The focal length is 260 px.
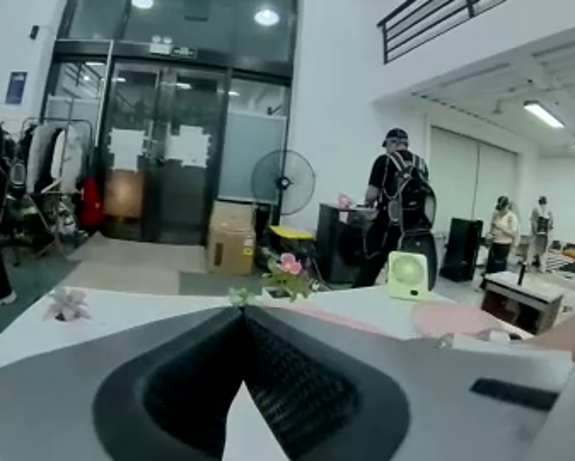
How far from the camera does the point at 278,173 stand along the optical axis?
3788 millimetres

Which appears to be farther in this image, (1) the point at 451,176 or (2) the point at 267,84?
(1) the point at 451,176

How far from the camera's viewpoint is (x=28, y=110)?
2294 millimetres

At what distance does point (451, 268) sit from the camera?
476.3 cm

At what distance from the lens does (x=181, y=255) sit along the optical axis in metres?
3.36

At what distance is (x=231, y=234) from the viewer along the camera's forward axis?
2.97 m

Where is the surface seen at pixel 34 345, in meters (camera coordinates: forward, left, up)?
(0.333, 0.441, -0.238)

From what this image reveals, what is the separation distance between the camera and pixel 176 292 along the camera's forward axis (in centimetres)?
234.6

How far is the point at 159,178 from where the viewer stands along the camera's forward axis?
3438 mm

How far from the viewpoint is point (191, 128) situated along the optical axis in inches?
134.48

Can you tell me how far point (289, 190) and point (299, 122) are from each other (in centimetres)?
103.6

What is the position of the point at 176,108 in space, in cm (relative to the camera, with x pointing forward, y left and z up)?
(327.3, 160.3, 177.3)

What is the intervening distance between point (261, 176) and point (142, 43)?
277.6cm

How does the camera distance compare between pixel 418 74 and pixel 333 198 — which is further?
pixel 333 198

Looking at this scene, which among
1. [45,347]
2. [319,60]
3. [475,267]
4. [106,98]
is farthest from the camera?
[475,267]

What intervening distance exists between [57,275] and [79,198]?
4.398 feet

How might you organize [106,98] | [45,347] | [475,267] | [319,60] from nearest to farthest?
[45,347], [106,98], [319,60], [475,267]

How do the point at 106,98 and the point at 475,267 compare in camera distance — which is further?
the point at 475,267

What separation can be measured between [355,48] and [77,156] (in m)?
4.66

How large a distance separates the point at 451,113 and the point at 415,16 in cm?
224.9

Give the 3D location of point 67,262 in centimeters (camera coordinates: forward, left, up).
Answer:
(229.4, 240.1, -45.8)

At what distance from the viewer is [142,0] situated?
2.71m

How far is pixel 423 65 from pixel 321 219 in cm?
250.8
